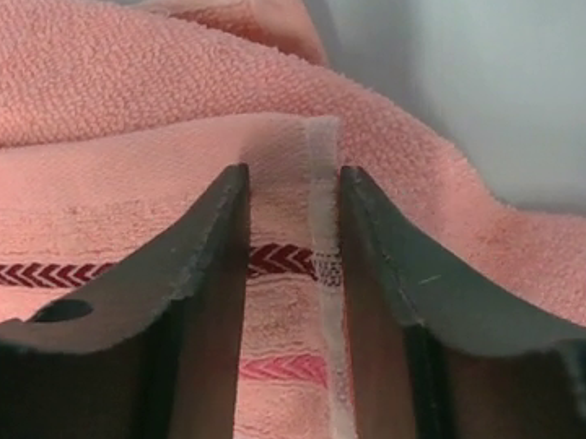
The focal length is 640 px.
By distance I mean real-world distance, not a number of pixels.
How far would I have to move to get from pixel 160,158 to pixel 427,38 in a straight line? Reply in plain English.
=> The actual distance between pixel 160,158 and pixel 427,38 is close to 87 millimetres.
depth of pixel 23,51
Reply in plain English.
=> Pixel 23,51 has a depth from the camera of 169 millimetres.
I'm checking: pixel 318,83 further than 100 millimetres from the camera? Write 1 for yes and 0 for no.
=> 1
What's the as-the-crow-flies distance from pixel 23,51 to pixel 581,2? Reply in plain English.
=> The distance from pixel 23,51 to pixel 581,2 is 159 millimetres.
i need the depth for pixel 160,158
Reply in plain English.
=> In camera coordinates, pixel 160,158 has a depth of 162 millimetres.
Which has more distance from the camera: pixel 235,85 or pixel 383,69? Reply in plain English.
=> Between pixel 383,69 and pixel 235,85, the more distant from the lens is pixel 383,69.
Distance, pixel 383,69 to pixel 235,85? Reply in plain English.
=> Pixel 383,69 and pixel 235,85 sit about 52 millimetres from each other.
